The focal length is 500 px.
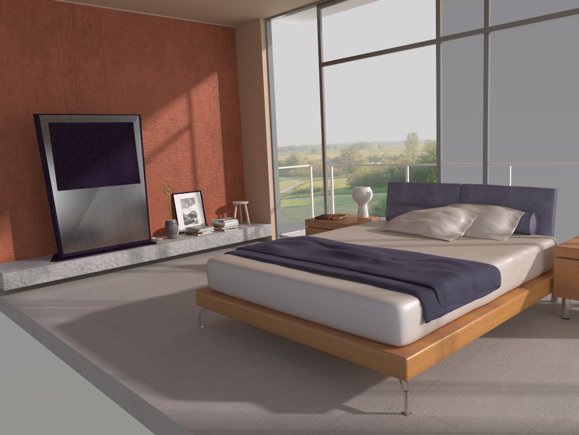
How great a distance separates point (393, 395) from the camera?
2.79 metres

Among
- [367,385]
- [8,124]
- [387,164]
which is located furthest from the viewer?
[387,164]

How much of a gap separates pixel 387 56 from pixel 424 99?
8.87 ft

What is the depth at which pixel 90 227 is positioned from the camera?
18.6 ft

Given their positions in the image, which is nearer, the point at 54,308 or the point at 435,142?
the point at 54,308

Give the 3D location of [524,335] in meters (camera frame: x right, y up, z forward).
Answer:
(1.65, -0.83, 3.53)

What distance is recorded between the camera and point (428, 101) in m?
24.1

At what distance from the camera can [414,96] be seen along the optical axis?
24.1 meters

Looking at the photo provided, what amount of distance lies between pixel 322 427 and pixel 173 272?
367 centimetres

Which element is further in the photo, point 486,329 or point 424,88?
point 424,88

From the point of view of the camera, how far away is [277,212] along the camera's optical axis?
7399 millimetres

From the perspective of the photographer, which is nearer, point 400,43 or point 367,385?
point 367,385

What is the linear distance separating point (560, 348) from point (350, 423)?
166 cm

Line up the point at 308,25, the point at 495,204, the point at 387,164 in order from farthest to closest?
the point at 308,25 > the point at 387,164 > the point at 495,204

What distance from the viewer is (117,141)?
5.87m

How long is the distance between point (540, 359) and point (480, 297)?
1.83ft

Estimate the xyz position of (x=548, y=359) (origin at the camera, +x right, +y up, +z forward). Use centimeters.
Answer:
(162, -89, 313)

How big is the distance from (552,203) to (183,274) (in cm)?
382

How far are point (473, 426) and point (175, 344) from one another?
2.13 metres

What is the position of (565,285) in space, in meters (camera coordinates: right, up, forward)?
(2.04, -0.50, 3.71)

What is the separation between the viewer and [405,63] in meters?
23.8

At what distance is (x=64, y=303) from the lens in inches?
190

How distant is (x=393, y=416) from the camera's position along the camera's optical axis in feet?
8.46
